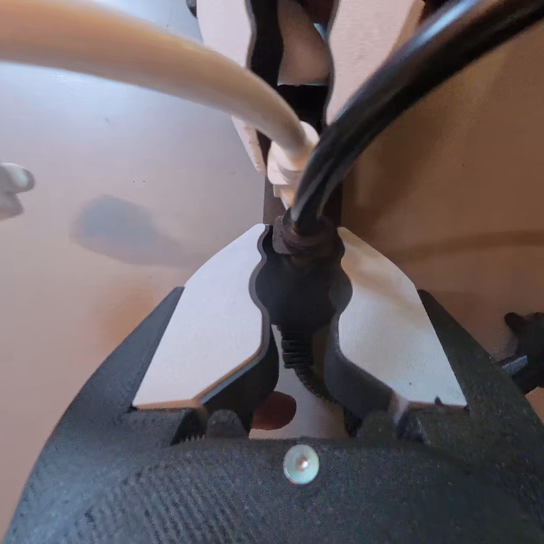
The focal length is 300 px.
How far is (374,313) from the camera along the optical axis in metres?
0.083

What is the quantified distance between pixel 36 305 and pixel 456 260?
0.232 m

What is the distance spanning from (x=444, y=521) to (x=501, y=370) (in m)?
0.038

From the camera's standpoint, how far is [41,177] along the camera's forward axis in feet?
0.567

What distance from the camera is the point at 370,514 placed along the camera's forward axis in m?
0.045

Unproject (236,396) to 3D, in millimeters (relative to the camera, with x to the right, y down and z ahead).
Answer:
(-7, 28, 71)

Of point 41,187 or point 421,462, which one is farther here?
point 41,187

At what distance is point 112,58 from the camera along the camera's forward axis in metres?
0.047

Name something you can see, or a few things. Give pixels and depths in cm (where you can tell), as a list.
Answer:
- short white round cord (139, 55)
- black rubber-sheathed power cord (430, 43)
- light counter (119, 288): 17.2 cm

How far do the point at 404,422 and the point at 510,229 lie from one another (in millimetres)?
164

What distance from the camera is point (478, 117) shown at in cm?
16.3

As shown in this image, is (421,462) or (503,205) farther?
(503,205)

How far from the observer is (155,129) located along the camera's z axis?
0.560 feet

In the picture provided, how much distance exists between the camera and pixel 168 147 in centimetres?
17.1

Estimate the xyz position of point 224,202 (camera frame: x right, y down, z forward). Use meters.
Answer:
(-0.025, -0.039, 0.170)

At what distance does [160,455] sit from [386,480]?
3.7 centimetres

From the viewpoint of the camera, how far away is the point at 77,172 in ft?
0.565
